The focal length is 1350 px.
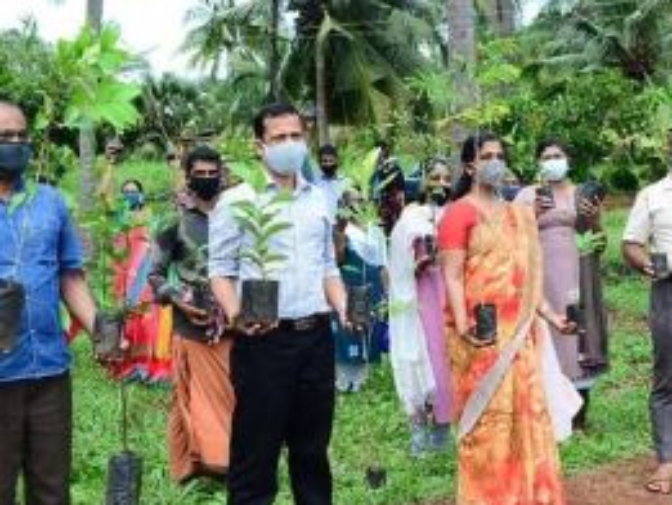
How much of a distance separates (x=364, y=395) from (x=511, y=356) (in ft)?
13.0

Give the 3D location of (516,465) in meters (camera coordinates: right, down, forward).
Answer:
(0.80, 0.95, 6.05)

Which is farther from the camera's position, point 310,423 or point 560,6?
point 560,6

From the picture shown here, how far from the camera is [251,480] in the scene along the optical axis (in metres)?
5.12

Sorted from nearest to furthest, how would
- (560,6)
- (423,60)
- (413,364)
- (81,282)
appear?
(81,282)
(413,364)
(423,60)
(560,6)

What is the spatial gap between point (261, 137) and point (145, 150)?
14.7ft

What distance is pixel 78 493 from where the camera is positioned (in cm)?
708

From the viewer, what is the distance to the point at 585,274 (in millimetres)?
8756

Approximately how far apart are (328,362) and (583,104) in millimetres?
14470

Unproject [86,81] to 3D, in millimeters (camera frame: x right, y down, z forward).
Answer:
(-878, -601, 4728)

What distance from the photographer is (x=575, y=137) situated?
18.8 m

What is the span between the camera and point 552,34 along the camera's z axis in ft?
114

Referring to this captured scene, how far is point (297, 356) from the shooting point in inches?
202

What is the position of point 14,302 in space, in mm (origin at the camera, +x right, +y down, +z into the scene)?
(-1033, 161, 4285)

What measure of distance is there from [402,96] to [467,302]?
22.7 metres

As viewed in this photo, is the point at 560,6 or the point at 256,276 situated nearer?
the point at 256,276

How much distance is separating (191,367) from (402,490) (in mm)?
1337

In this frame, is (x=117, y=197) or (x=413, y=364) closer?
(x=117, y=197)

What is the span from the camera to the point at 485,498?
19.9ft

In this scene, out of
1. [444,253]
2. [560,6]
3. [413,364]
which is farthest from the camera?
[560,6]

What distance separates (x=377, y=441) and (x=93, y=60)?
13.9ft

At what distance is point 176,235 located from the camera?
23.1 ft

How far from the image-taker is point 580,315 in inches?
333
